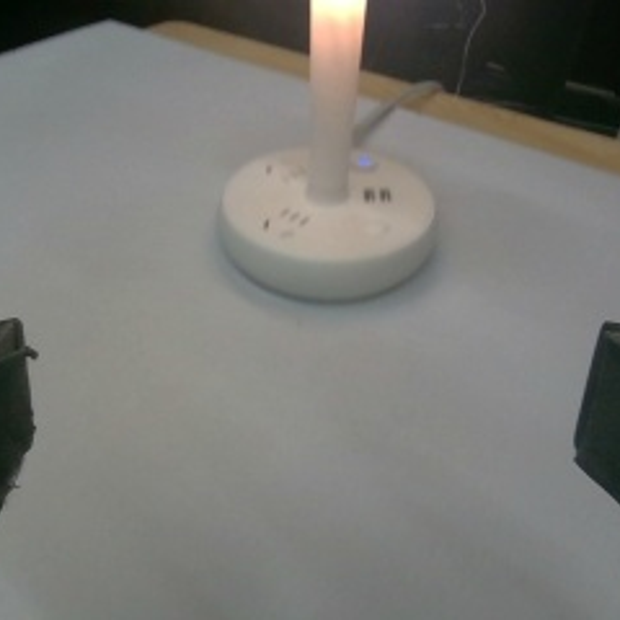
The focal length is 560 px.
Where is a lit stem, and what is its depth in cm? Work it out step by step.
Pixel: (337, 89)
Opposite edges: (315, 101), (356, 102)
Size in pixels = sqrt((356 - 315)^2 + (102 - 101)^2) = 41 px
Actual size: about 1.9 cm
Depth = focal length * actual size / size in pixels = 560 * 1.9 / 41 = 26.0 cm
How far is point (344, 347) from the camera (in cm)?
26.5
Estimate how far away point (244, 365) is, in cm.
25.9
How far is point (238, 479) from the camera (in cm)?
21.7
